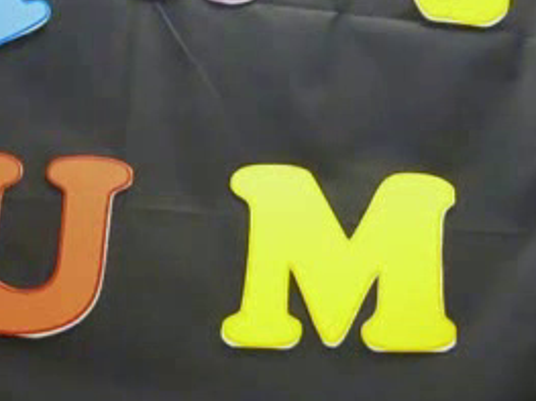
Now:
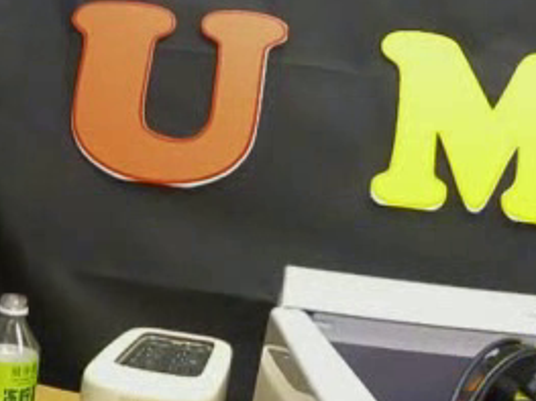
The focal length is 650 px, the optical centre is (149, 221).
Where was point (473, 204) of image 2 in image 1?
[331, 338]
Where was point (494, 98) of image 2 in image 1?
[350, 227]
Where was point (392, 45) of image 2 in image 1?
[241, 181]
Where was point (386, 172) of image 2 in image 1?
[237, 312]
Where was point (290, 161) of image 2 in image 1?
[139, 307]
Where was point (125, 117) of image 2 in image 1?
out of view
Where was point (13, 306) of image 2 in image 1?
out of view
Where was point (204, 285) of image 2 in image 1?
out of view
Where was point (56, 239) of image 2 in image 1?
out of view
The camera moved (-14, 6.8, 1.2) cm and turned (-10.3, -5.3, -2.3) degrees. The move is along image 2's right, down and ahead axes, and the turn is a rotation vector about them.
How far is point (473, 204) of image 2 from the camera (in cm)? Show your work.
Same point in image 1: (331, 338)
Lens distortion: too large to triangulate
Depth ≈ 90.1 cm
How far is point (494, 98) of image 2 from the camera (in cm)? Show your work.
Same point in image 1: (350, 227)
Lens distortion: too large to triangulate
Depth ≈ 89.6 cm
